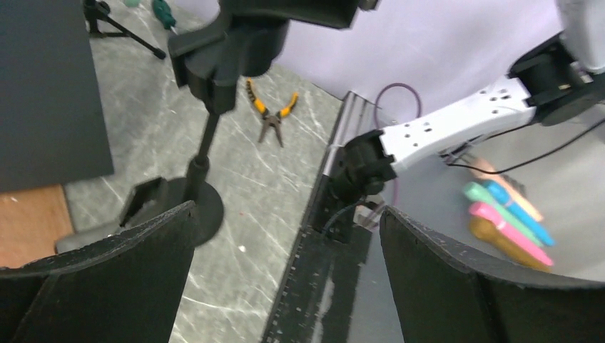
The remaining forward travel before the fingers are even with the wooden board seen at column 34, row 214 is 10.8 cm.
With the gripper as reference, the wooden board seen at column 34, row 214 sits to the left.
